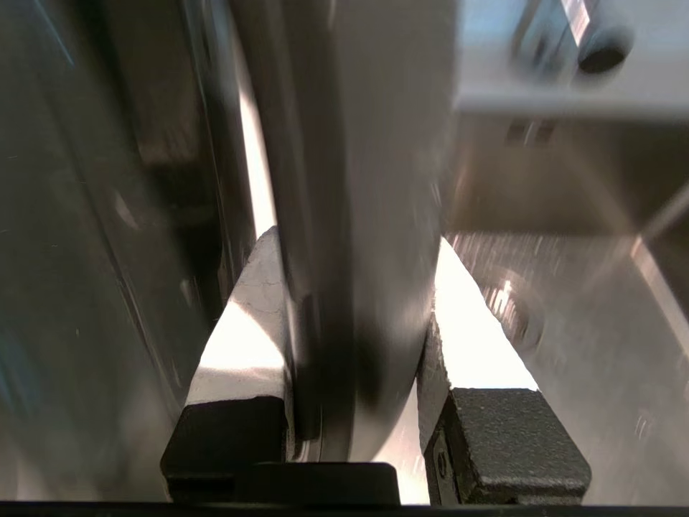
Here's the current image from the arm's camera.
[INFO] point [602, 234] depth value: 62.5 centimetres.
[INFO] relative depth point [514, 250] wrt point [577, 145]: 11.4 centimetres.
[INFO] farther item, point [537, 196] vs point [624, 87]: Point [537, 196].
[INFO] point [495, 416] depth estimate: 7.4 centimetres.
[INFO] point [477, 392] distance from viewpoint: 7.8 centimetres.
